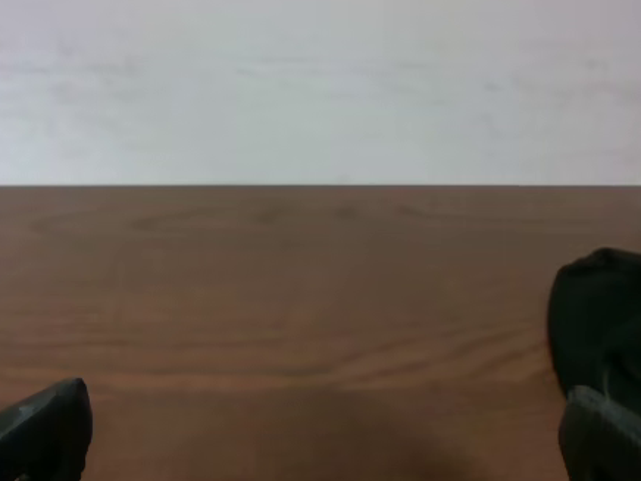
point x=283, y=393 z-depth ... 32.0 centimetres
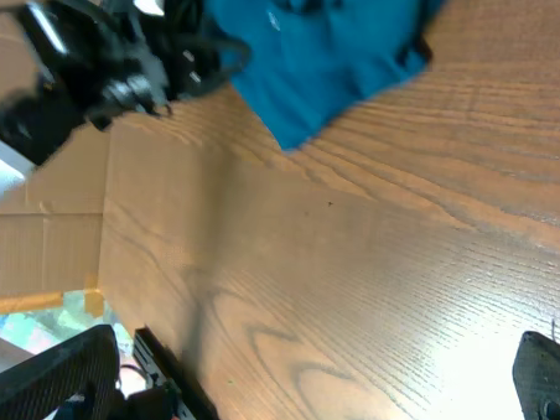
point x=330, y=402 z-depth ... 42.0 centimetres
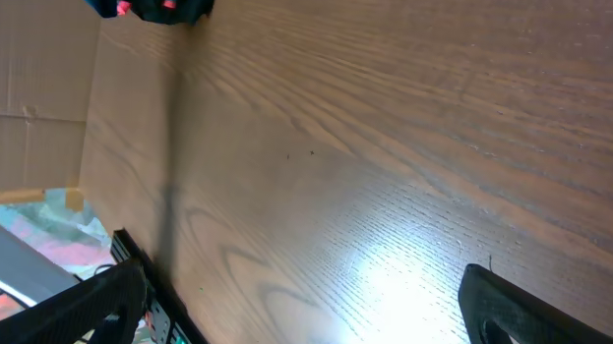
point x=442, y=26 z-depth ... 28.5 centimetres
